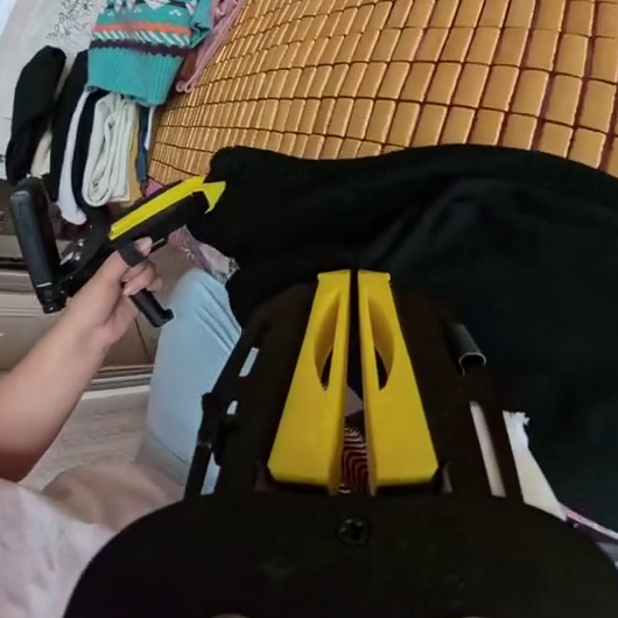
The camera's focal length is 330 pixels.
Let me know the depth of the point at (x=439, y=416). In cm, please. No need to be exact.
7 centimetres.
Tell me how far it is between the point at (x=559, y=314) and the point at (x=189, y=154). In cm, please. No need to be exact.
49 centimetres.
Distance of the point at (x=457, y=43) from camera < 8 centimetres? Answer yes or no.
No.
